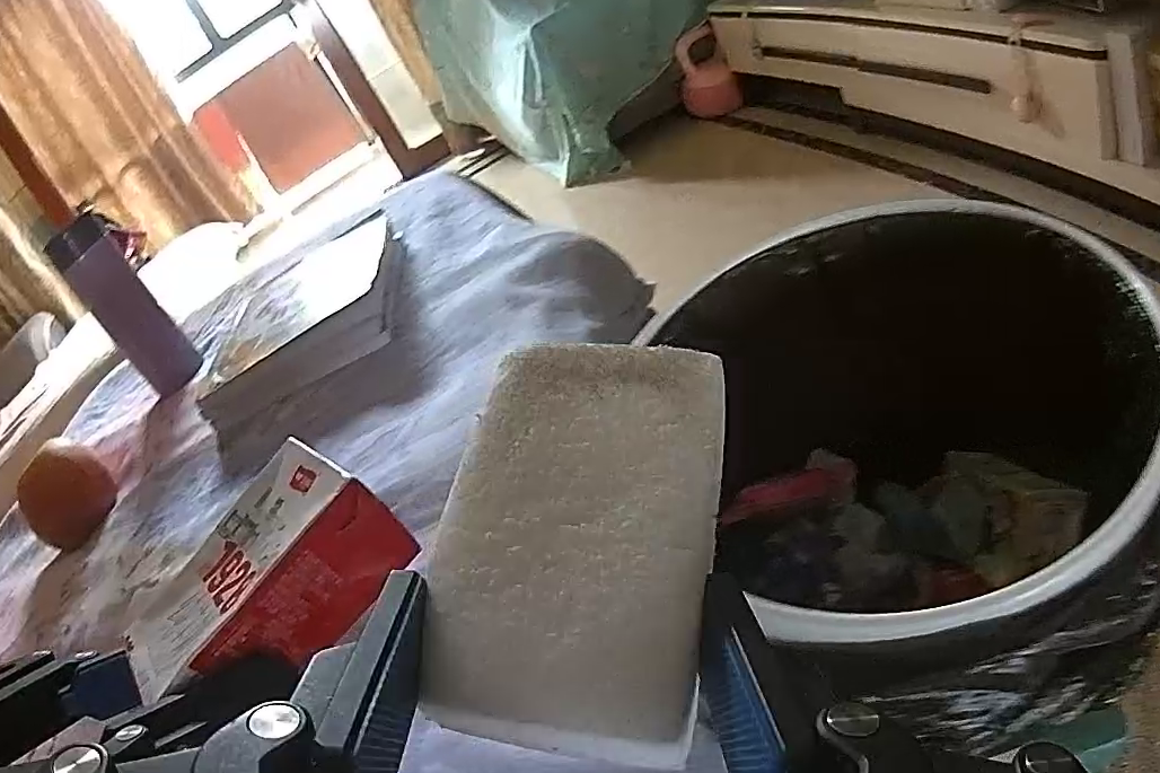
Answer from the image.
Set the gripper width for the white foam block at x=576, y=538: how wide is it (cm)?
About 4.6 centimeters

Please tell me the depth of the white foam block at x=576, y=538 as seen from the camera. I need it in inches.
About 4.4 inches

